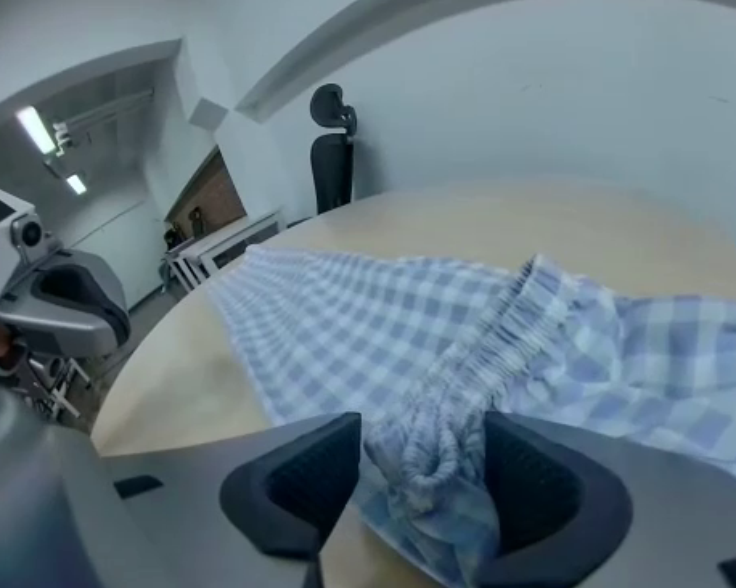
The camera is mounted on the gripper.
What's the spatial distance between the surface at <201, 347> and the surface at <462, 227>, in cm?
37.4 cm.

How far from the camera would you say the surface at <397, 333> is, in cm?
13.9 cm.

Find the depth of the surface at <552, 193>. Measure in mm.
332 mm.

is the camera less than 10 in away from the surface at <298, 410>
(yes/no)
Yes.

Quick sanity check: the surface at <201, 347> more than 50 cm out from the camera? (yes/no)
No.

